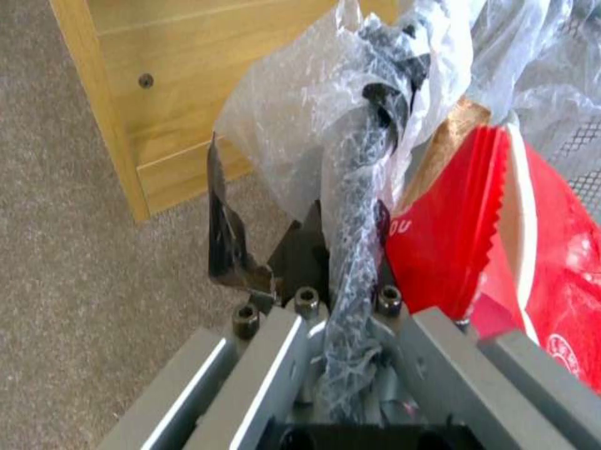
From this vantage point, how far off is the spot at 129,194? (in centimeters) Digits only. 30.2
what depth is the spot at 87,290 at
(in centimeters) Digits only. 31.3
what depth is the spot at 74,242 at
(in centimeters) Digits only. 32.1
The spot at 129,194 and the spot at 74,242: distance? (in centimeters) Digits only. 8.2
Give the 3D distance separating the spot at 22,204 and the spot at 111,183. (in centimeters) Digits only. 8.4
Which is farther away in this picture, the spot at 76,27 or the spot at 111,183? spot at 111,183
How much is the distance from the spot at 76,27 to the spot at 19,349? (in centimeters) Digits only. 24.9
